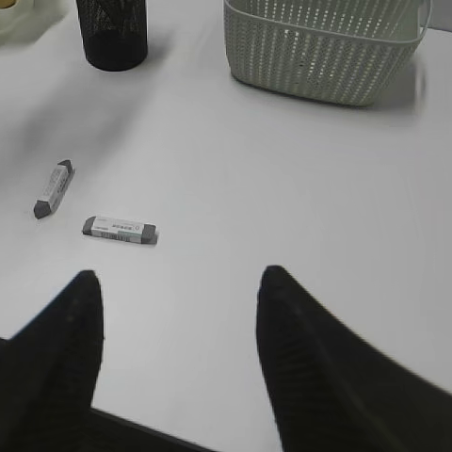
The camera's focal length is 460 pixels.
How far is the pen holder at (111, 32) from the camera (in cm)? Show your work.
Actual size ≈ 7.0 cm
Opposite edges: (82, 35), (146, 35)
Apparent size = 146 − 82 = 64 px
Distance from the camera = focal length × actual size / apparent size = 460 × 7.0 / 64 = 50.3 cm
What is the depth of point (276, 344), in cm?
10.4
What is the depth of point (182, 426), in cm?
30.1
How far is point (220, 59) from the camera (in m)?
0.54
